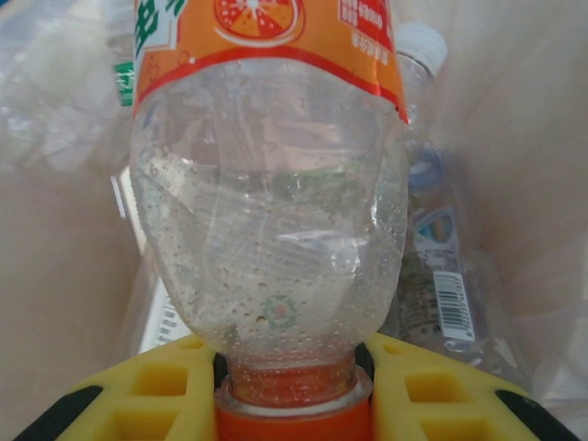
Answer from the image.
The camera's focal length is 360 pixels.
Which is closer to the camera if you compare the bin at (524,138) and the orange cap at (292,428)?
The orange cap is closer.
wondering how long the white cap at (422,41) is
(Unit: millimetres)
Roughly 31 millimeters at its longest.
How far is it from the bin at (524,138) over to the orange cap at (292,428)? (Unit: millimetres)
That's roughly 199 millimeters.
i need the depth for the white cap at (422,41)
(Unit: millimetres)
Roughly 192 millimeters from the viewpoint.
